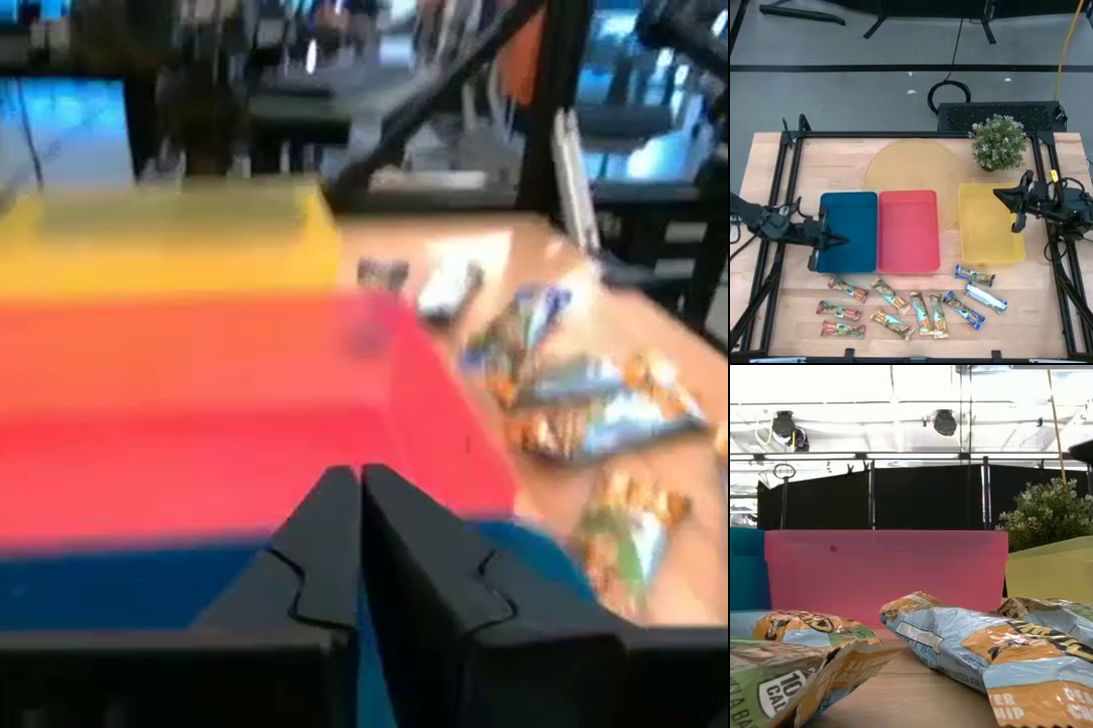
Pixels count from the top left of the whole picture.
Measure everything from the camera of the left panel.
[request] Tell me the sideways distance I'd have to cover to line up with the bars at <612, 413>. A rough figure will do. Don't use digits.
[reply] One hundred sixty-two millimetres right
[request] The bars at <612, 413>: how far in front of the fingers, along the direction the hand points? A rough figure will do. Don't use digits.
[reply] Two hundred twenty-nine millimetres
